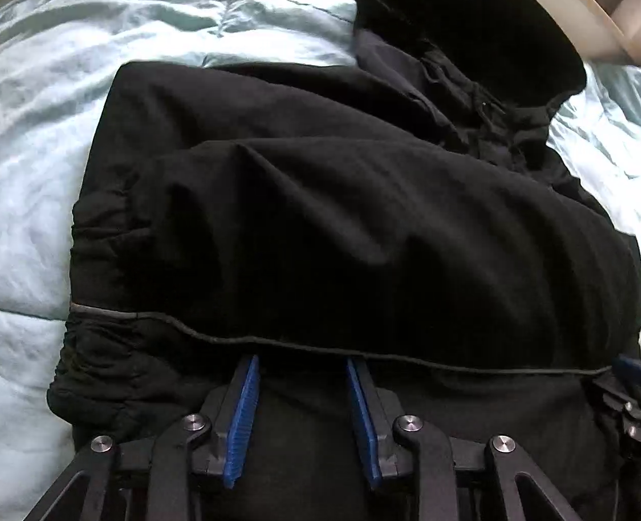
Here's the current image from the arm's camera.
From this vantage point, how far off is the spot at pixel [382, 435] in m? Roughly 0.066 metres from the viewpoint.
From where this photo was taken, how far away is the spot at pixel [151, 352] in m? Its depth is about 0.092 metres.
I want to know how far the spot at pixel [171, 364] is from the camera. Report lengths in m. The depth is 0.093 metres.
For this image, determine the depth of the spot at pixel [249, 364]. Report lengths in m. 0.095 metres or so.
